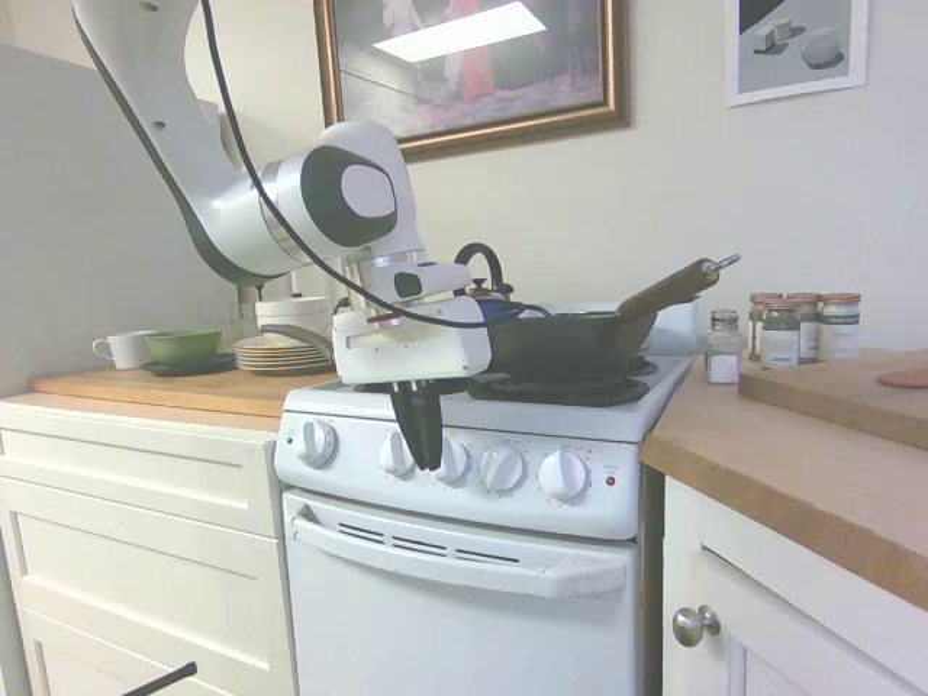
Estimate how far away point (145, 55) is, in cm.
42.5
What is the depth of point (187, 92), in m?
0.481
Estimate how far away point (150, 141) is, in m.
0.470
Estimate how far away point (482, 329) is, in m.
0.544
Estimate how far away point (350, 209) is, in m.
0.467
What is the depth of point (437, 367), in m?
0.552
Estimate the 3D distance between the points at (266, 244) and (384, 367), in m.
0.178
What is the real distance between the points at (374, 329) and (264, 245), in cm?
15.0
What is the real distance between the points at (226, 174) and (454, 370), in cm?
27.1
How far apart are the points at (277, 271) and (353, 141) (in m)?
0.137
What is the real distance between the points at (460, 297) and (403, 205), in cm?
10.7
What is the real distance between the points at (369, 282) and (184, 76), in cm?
22.6
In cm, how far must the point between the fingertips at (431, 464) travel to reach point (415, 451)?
2.3
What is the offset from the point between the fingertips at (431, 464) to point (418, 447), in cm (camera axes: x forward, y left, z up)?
-0.9, 1.3, 2.0
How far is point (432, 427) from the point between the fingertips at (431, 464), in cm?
4.5
